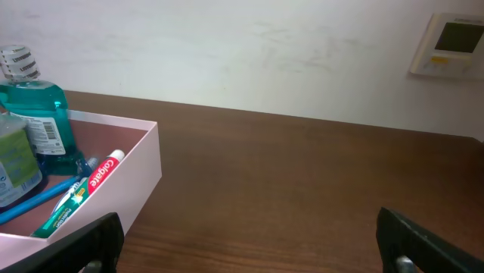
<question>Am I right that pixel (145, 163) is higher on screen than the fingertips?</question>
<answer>yes</answer>
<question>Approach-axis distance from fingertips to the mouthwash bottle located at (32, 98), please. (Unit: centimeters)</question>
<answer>20.9 cm</answer>
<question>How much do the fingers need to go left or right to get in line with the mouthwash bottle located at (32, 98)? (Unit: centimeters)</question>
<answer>left by 24.9 cm</answer>
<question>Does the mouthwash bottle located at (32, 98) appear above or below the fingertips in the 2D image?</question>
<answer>above</answer>
